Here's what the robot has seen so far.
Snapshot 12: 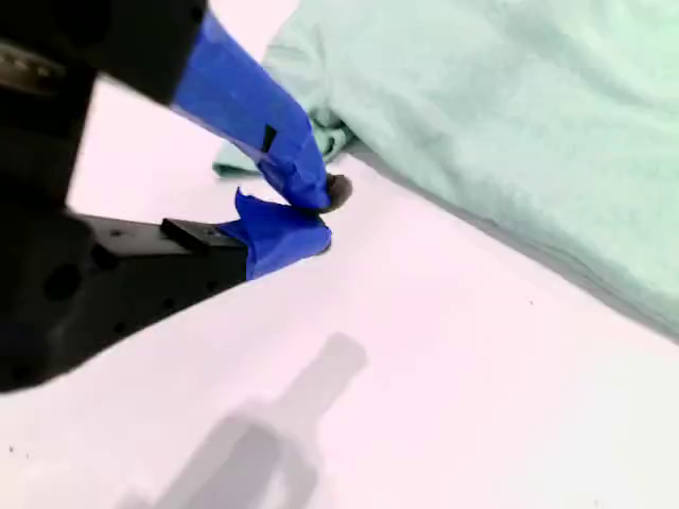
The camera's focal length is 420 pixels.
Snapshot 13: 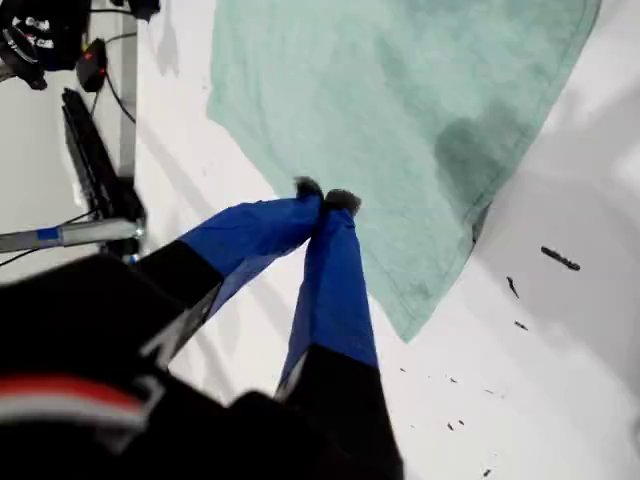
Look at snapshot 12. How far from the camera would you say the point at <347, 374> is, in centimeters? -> 13.3
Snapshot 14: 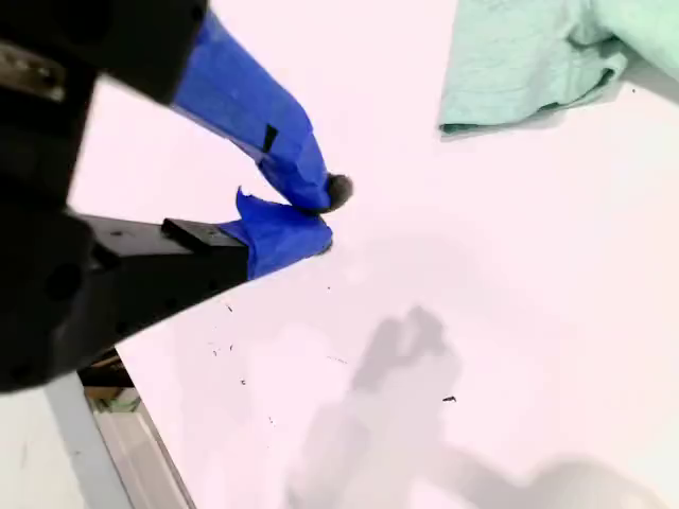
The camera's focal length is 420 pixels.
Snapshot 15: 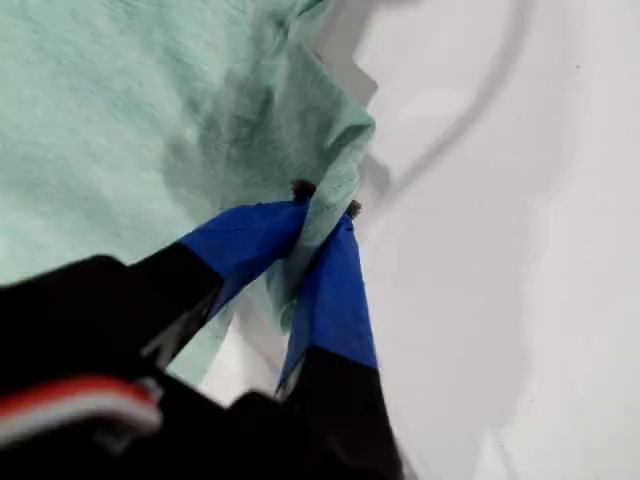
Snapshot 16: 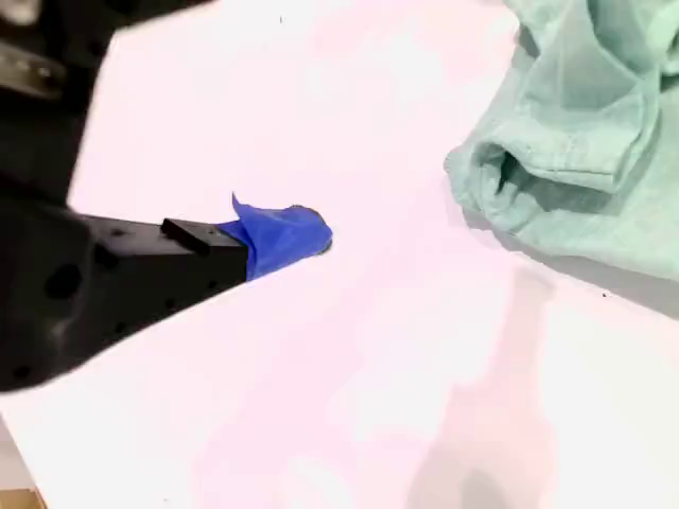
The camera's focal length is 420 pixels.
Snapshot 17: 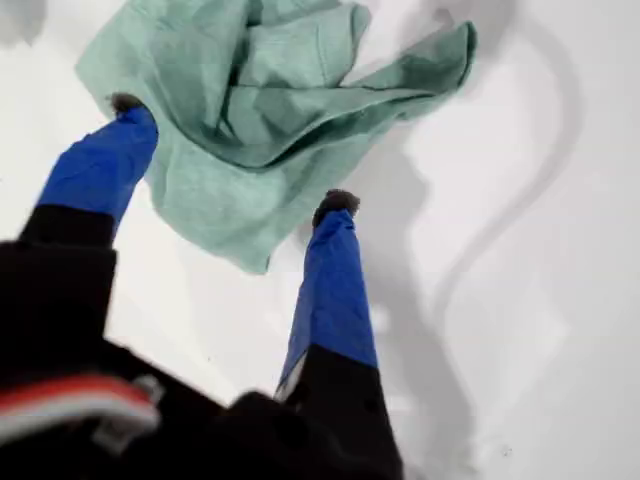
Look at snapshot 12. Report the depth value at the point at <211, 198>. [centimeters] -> 20.5
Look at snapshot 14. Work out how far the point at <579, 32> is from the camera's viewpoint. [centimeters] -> 14.0
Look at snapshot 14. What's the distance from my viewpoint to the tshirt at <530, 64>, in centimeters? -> 15.4
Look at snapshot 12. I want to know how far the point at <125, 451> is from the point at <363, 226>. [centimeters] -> 12.0
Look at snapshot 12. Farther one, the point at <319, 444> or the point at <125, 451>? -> point at <125, 451>
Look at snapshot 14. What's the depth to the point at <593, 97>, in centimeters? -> 14.0
